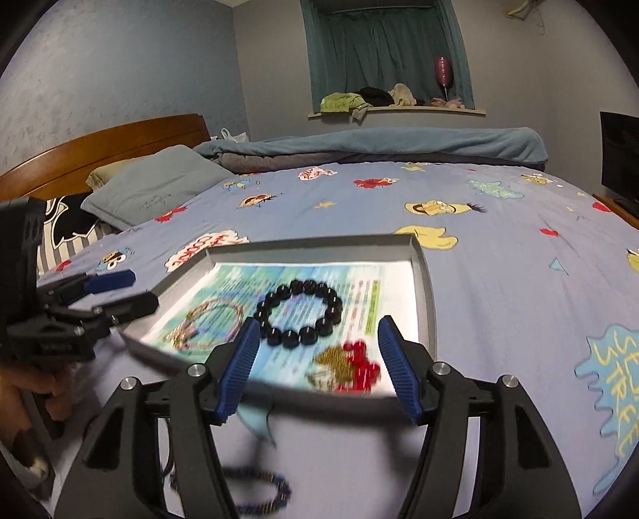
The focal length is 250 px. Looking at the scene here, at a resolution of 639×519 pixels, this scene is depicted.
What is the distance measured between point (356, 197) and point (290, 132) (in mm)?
1972

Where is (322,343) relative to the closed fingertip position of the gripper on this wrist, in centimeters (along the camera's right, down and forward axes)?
(0.4, 2.9, 6.1)

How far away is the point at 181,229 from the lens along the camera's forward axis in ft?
1.813

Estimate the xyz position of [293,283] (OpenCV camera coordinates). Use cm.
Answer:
(-2.4, 2.2, 25.4)

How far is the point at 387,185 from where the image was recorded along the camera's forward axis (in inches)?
23.95

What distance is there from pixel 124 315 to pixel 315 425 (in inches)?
5.59

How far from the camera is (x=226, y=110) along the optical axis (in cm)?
182.3

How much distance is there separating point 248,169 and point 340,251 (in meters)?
1.062

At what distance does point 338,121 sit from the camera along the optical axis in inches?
77.99

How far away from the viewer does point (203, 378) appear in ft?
0.225

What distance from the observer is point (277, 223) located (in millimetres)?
479

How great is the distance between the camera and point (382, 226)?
38.1 centimetres

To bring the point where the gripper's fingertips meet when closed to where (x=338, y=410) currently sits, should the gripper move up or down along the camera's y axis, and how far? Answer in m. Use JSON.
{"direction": "down", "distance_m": 0.048}

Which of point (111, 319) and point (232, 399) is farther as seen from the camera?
point (111, 319)

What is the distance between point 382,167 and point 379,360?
33.14 inches

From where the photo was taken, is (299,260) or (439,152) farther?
(439,152)

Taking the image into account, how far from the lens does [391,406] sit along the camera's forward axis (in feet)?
0.353

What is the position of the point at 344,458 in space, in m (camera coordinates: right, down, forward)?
(0.016, 0.109, 0.104)

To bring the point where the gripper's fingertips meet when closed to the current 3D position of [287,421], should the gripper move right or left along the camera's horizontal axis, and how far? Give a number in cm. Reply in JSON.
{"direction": "left", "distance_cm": 1.9}

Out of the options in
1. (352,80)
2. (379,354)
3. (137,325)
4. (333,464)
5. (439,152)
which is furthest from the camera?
(352,80)

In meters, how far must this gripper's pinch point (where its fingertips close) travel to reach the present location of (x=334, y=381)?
0.051

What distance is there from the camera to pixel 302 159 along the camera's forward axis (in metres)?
1.073

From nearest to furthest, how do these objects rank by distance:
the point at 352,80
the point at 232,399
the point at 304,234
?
the point at 232,399
the point at 304,234
the point at 352,80

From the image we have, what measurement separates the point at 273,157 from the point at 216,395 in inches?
47.42

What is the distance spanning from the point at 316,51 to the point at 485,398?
2.580 m

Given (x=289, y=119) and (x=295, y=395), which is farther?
(x=289, y=119)

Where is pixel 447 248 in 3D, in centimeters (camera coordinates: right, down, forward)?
(16.6, -1.8, 28.1)
